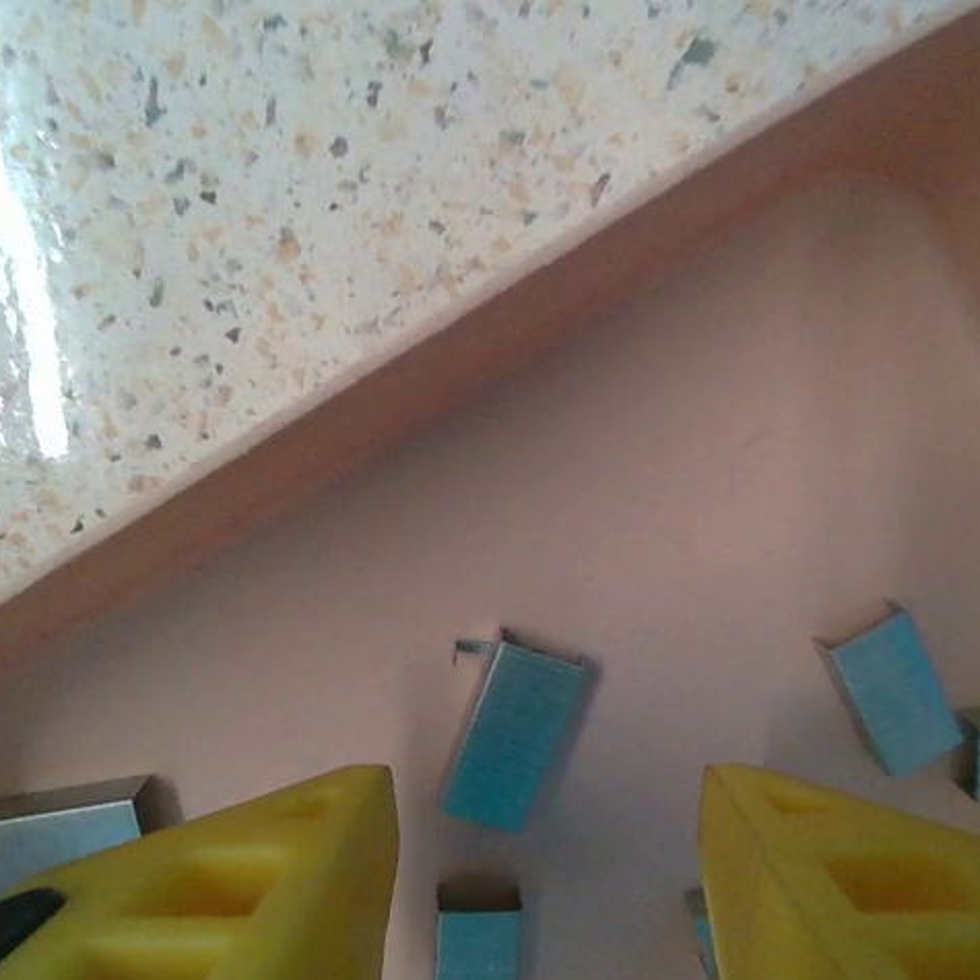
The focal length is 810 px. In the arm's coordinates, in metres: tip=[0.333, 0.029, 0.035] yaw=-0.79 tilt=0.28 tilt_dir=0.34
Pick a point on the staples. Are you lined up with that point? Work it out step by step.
Staples: pixel (516, 733)
Spot straight below the gripper: (528, 723)
Offset right in the picture: about -0.001 m
Offset up in the picture: about -0.001 m
Picture right, in the arm's axes = (cos(yaw), sin(yaw)) = (cos(-0.79), sin(-0.79)) = (0.704, -0.710)
Picture up, in the arm's axes = (-sin(yaw), cos(yaw)) = (0.710, 0.704)
Move = offset right * picture right + offset up * picture up = -0.001 * (0.704, -0.710) + (-0.001) * (0.710, 0.704) = (-0.001, 0.000) m
New position = tip + move = (0.333, 0.029) + (-0.001, 0.000) = (0.332, 0.029) m
Distance to move = sqrt((-0.001)^2 + 0.000^2) = 0.001 m
Lined up (within 0.02 m)? 0.001 < 0.02, so yes
